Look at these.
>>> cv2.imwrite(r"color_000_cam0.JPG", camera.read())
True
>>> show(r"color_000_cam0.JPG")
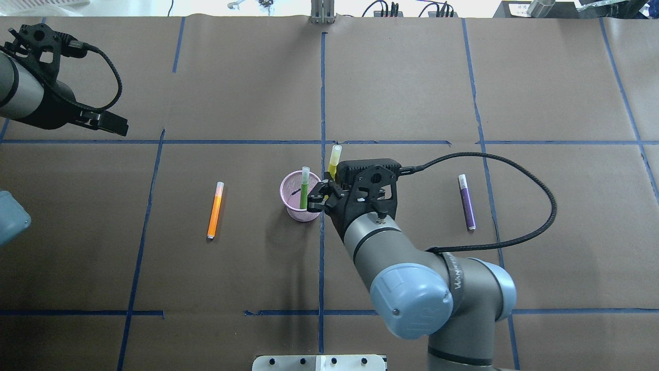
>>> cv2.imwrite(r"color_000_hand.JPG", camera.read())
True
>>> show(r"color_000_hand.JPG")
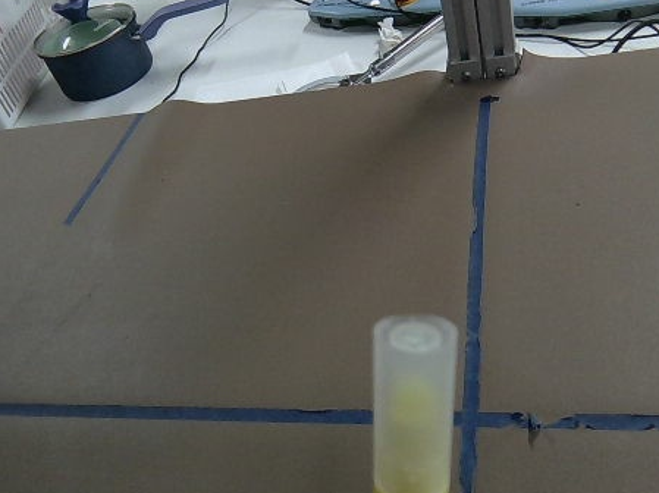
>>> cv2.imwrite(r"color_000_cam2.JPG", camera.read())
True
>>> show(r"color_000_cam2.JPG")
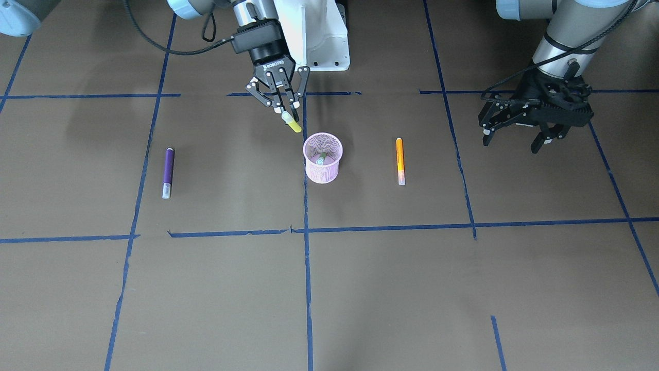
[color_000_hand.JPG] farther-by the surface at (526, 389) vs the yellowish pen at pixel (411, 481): 26.1 cm
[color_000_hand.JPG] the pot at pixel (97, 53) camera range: 104.7 cm
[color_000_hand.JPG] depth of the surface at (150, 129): 77.1 cm
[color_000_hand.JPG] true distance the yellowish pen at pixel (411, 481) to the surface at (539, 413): 27.2 cm
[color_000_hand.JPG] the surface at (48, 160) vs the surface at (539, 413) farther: the surface at (48, 160)
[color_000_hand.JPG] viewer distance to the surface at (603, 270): 45.4 cm
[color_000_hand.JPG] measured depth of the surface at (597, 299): 43.8 cm
